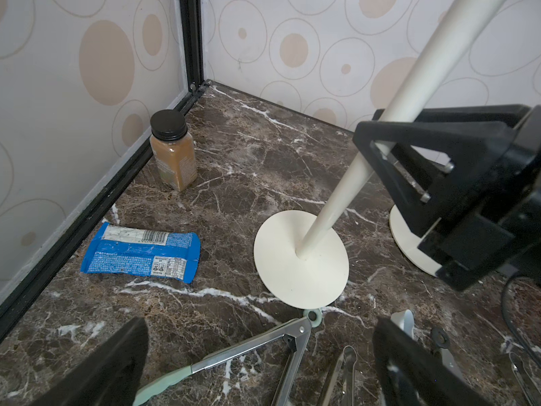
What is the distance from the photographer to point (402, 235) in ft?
1.269

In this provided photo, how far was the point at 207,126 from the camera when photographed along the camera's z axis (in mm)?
437

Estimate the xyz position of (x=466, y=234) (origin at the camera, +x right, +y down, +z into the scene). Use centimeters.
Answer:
(9.2, 1.4, 11.2)

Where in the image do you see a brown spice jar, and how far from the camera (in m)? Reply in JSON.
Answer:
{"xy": [171, 154], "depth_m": 0.286}

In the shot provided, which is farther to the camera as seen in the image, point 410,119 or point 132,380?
point 410,119

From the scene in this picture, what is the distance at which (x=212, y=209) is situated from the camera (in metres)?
0.344

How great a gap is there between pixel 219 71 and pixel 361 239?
1.527 ft

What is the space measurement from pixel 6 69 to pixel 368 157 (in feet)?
1.130

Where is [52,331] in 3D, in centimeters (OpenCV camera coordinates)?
(-23.1, 12.7, 22.8)

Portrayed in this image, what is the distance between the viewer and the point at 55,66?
251 mm

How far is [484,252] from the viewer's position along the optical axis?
0.109 m

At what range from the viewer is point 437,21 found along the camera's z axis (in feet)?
1.265

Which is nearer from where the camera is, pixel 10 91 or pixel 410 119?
pixel 410 119

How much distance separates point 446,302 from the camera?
0.344 meters

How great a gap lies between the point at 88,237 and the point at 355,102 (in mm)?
540

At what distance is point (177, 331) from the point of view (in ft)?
0.831

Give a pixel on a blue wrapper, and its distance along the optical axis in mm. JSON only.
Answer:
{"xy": [142, 253], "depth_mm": 275}

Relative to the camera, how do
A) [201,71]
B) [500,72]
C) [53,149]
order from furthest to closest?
[201,71] → [500,72] → [53,149]

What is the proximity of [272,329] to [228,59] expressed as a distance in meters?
0.514
